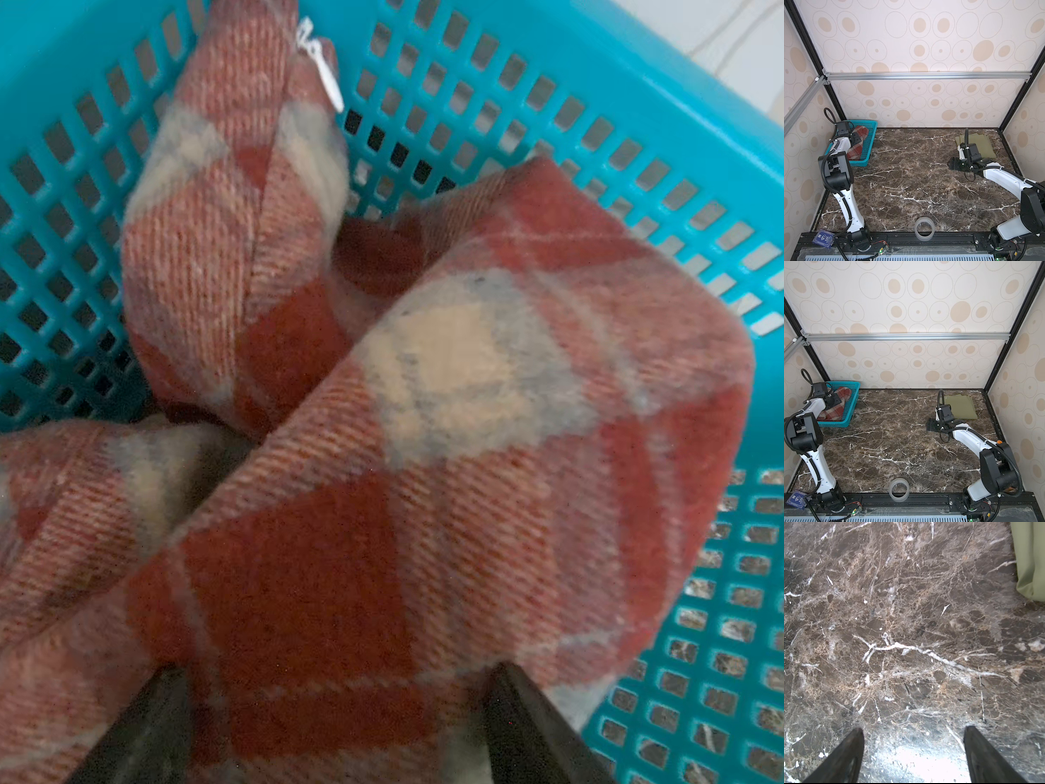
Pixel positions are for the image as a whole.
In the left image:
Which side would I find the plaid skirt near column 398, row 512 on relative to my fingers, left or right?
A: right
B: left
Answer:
A
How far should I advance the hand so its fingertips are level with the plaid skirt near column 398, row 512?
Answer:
0.5 inches.
